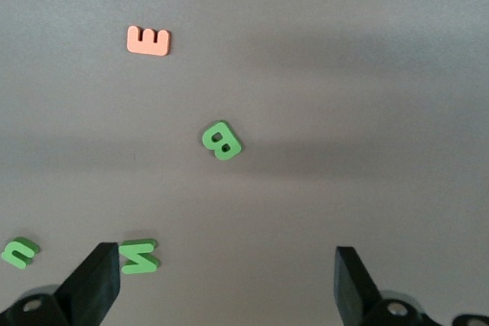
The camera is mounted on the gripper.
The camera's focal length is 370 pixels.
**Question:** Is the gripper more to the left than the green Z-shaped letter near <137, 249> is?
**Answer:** no

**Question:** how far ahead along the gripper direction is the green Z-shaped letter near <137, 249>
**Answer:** 6.9 inches ahead.

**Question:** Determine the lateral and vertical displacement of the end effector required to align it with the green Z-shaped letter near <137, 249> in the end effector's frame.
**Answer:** Move 3.7 inches left and 2.8 inches down.

